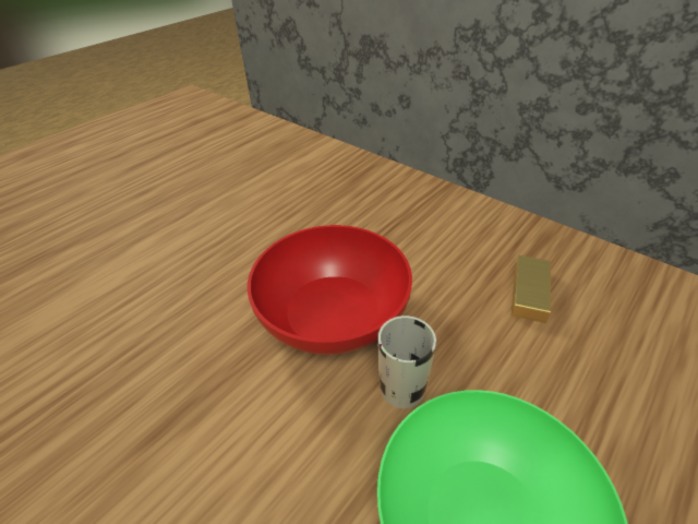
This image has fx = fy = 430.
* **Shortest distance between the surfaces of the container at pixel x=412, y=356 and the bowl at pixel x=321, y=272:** 0.9 centimeters
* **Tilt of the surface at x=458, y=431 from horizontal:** 37°
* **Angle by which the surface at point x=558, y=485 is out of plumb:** 55°
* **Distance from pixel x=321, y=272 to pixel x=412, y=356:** 14.8 centimeters
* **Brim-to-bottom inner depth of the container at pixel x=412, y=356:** 6.6 centimeters
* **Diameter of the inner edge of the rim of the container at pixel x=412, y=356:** 4.0 centimeters
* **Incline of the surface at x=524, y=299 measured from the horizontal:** 1°
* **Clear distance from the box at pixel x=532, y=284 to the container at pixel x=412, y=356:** 11.8 centimeters
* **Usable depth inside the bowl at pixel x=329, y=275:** 4.7 centimeters
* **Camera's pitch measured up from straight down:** 47°
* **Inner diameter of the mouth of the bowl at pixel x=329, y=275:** 14.8 centimeters
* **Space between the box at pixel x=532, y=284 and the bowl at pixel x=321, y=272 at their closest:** 10.4 centimeters
